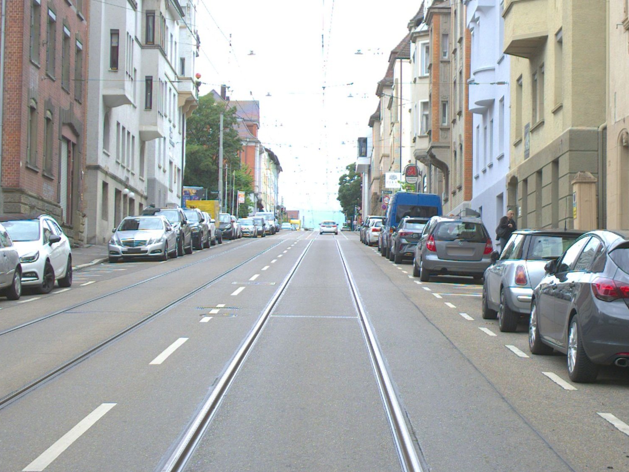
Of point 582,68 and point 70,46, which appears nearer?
point 582,68

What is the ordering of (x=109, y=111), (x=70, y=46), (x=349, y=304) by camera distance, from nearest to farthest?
(x=349, y=304)
(x=70, y=46)
(x=109, y=111)

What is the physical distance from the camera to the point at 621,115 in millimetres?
33963

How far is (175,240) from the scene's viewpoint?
150 feet

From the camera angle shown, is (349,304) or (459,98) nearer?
(349,304)

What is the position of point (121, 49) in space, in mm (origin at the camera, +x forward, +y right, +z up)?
(59679, -7970, 7666)

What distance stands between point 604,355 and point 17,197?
32484 mm

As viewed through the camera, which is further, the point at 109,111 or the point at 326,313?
the point at 109,111

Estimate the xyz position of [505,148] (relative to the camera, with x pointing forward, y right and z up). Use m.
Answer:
(50.92, 6.74, 3.08)

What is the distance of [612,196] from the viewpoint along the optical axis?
33.8m

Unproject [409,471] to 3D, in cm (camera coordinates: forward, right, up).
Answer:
(886, 59, -144)

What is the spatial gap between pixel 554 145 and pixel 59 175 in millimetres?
17197

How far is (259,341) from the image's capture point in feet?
57.2

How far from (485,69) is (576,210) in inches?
761

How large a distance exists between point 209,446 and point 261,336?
864 cm

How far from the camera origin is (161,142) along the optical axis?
78036 millimetres

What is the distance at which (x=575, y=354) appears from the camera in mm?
14153

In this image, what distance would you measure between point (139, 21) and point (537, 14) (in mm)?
25438

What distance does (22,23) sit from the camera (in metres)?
43.7

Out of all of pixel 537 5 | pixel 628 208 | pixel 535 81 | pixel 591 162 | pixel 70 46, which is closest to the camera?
pixel 628 208

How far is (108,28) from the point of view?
58.9 metres

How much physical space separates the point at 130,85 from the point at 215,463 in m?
51.5

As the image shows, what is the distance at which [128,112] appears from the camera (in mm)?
63015
